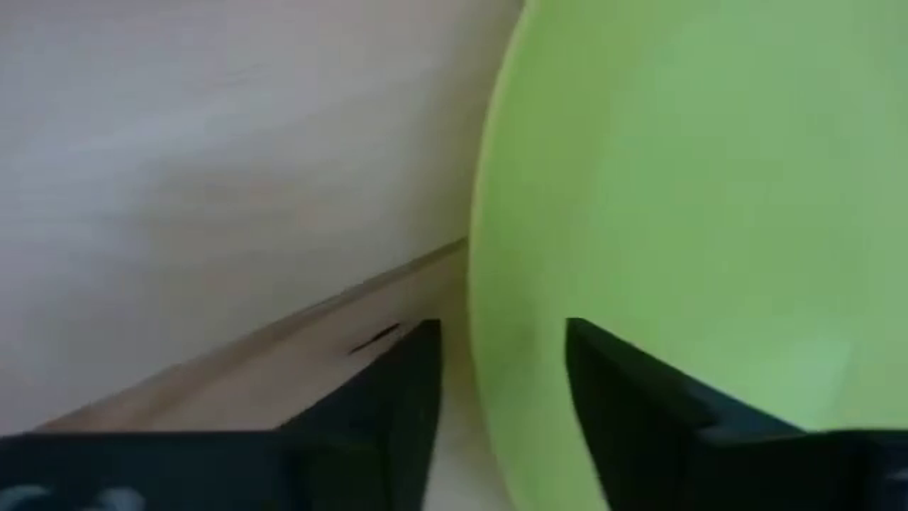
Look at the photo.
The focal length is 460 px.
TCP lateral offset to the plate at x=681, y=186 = Right by 5.2 centimetres.
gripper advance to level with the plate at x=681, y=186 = 3.0 centimetres.
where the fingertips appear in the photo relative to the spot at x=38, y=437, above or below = Above.
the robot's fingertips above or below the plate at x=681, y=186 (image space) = Below.
